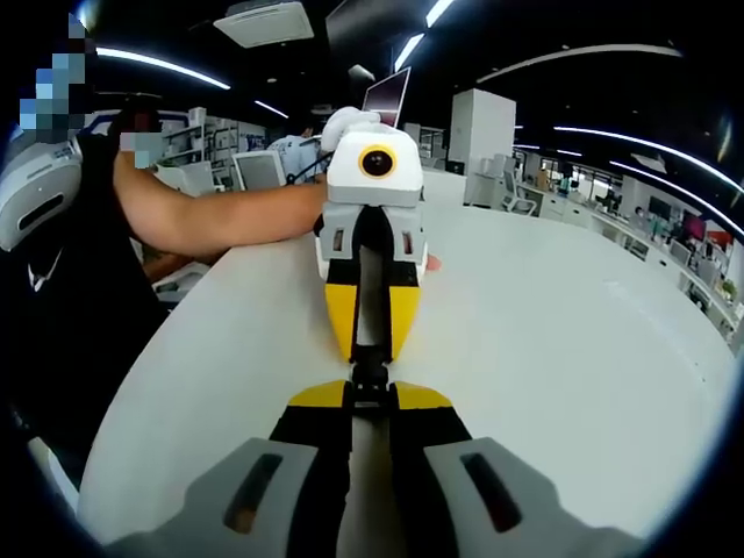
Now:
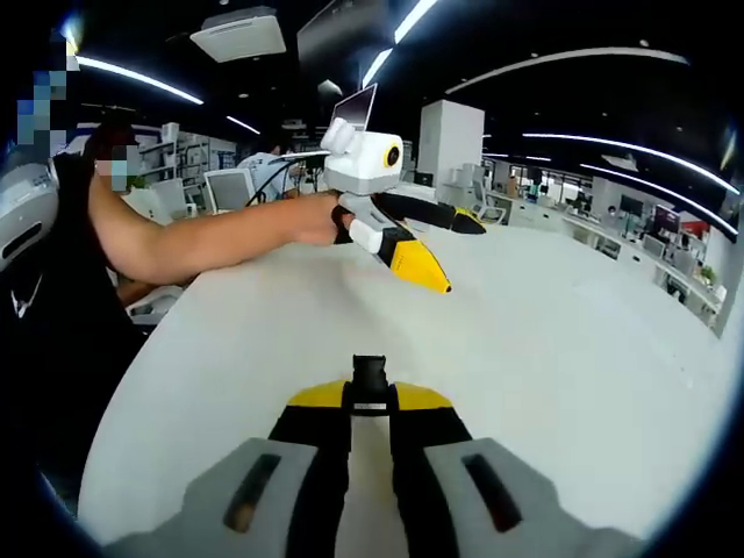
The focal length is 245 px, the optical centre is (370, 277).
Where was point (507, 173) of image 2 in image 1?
[538, 166]
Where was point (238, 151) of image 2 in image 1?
[267, 135]
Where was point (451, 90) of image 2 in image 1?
[482, 79]
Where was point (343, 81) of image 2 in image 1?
[375, 65]
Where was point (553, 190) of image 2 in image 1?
[584, 186]
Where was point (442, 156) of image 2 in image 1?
[473, 145]
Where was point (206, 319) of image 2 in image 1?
[233, 293]
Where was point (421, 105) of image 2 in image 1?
[452, 92]
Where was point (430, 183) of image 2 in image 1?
[462, 171]
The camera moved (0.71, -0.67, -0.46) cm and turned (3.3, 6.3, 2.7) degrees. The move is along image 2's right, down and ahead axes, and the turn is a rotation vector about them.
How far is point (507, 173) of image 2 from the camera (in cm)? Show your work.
In image 1: (538, 166)
Lens distortion: too large to triangulate
Depth by eye ≈ 488.4 cm
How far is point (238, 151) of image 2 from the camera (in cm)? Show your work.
In image 1: (267, 135)
Lens distortion: too large to triangulate
Depth by eye ≈ 566.3 cm
